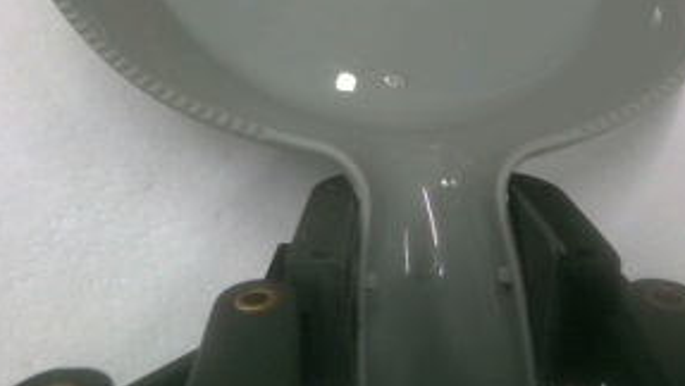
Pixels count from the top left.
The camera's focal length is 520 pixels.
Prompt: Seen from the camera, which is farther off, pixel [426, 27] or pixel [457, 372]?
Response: Pixel [426, 27]

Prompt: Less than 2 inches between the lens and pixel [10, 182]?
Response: No

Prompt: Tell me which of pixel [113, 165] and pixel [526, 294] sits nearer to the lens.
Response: Pixel [526, 294]

